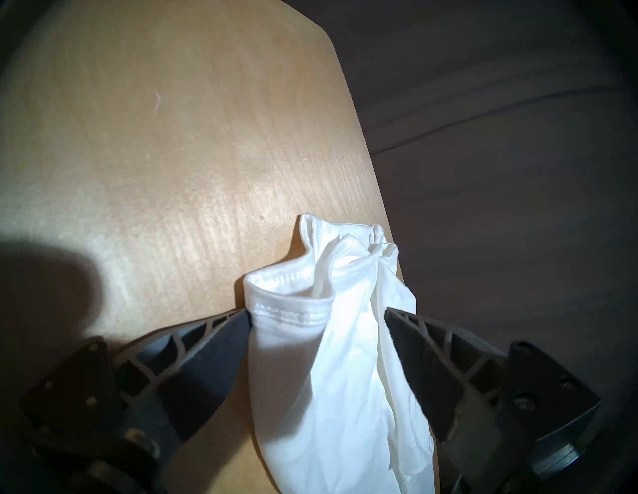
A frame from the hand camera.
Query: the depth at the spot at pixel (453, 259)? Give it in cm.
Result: About 74.5 centimeters.
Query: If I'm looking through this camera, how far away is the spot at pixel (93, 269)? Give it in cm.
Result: About 7.1 centimeters.
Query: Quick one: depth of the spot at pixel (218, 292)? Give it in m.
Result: About 0.107 meters.
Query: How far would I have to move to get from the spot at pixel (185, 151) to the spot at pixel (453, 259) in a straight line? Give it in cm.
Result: About 81.7 centimeters.
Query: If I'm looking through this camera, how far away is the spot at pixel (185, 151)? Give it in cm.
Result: About 10.4 centimeters.
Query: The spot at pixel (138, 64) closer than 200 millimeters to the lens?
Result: Yes.
